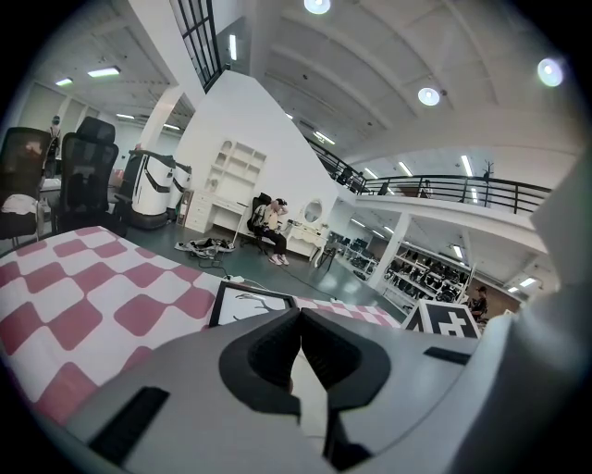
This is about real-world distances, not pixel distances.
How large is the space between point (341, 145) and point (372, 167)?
1972 millimetres

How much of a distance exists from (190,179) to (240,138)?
1.328 m

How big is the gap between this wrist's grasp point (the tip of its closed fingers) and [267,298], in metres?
0.278

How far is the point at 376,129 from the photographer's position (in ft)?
14.670

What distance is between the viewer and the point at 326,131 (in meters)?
5.951

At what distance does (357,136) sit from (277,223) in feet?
20.065

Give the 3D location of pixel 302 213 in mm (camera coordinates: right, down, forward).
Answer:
(102, -621, 3255)

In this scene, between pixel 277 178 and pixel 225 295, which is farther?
pixel 277 178

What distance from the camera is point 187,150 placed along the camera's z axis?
6.995 feet

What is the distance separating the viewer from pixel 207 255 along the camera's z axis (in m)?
1.644

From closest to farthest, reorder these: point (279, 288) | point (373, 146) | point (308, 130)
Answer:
point (279, 288), point (373, 146), point (308, 130)

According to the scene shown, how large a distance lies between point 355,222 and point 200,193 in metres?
6.709

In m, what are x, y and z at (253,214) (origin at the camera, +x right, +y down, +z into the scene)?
(-0.857, -0.490, 2.599)

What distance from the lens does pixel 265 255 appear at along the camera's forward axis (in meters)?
2.686

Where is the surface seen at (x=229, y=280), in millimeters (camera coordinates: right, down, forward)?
(-765, 449, 1440)

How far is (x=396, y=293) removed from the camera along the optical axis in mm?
3322

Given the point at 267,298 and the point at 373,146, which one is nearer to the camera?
the point at 267,298

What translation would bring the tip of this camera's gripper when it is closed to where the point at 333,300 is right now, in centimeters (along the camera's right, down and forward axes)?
(54.2, 90.5, 197.0)

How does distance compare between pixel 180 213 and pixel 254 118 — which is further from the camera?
pixel 254 118

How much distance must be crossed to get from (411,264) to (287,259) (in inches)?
124.42

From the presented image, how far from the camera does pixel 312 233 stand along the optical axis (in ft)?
10.222

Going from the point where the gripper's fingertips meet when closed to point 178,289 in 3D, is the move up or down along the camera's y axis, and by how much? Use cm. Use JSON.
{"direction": "down", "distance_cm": 5.1}

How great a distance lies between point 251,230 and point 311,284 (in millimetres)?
1523

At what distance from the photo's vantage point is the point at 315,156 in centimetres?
303.1

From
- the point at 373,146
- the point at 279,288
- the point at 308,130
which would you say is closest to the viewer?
the point at 279,288

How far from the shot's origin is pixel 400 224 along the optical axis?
10.649 ft

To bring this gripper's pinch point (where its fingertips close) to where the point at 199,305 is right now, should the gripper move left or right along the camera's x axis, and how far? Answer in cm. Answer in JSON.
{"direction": "left", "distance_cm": 20.3}
